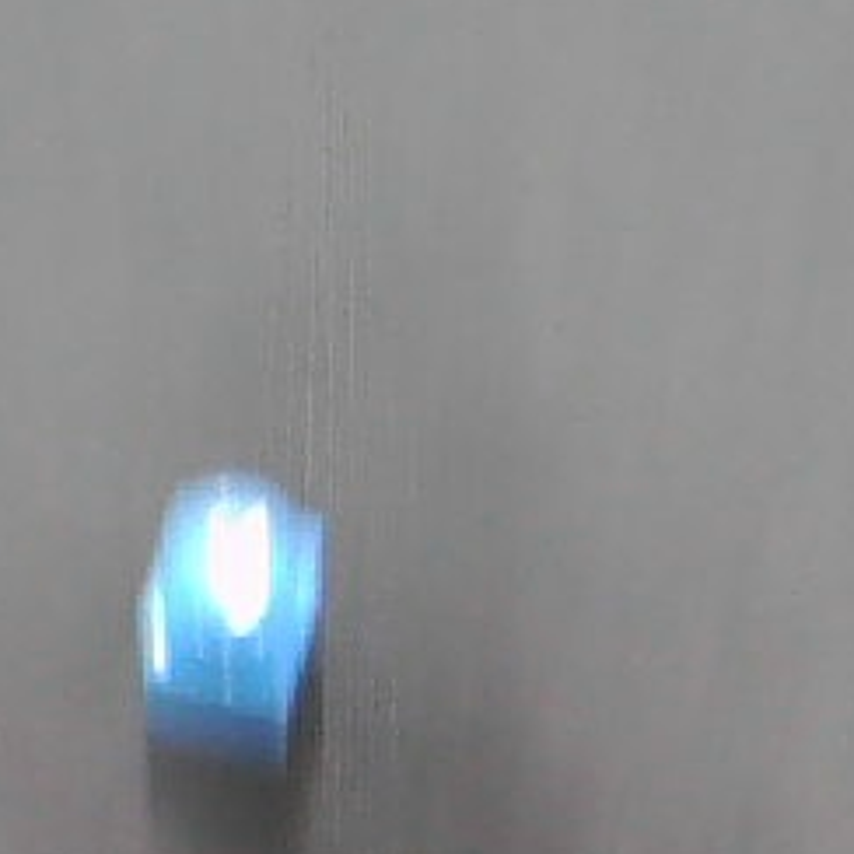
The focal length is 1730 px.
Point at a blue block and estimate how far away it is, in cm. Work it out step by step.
Pixel: (232, 635)
Opposite edges: (140, 608), (316, 636)
Span in pixels = √((316 - 140)² + (636 - 608)²) = 178 px
Real span ≈ 3.4 cm
Distance = focal length · real span / span in pixels = 1730 · 3.4 / 178 = 33.0 cm
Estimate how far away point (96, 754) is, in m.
0.361
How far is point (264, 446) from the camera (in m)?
0.392
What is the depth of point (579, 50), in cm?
44.6
